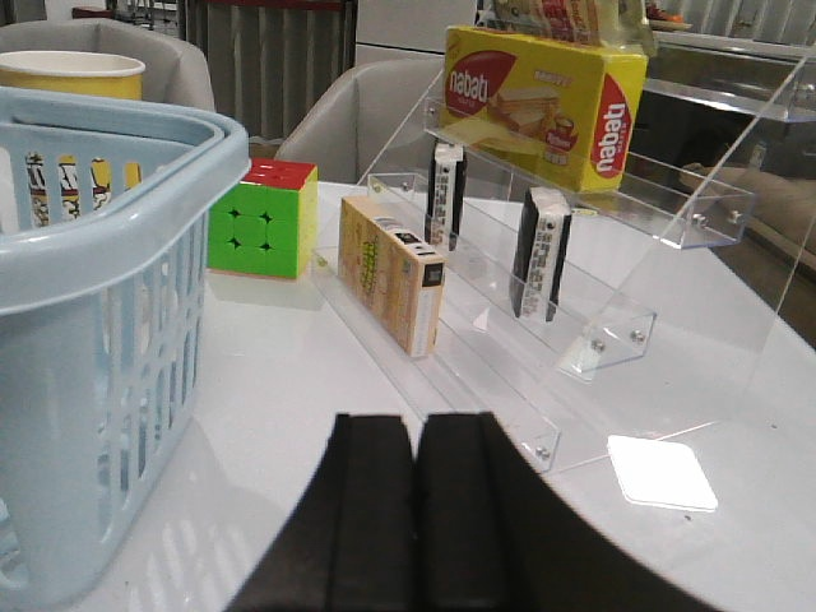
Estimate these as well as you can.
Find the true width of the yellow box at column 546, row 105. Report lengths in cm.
9.1 centimeters
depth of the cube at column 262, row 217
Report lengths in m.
0.572 meters
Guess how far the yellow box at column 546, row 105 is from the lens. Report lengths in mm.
444 millimeters
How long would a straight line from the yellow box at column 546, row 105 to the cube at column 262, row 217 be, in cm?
27.1 centimeters
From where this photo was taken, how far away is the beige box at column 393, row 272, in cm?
49.0 centimeters
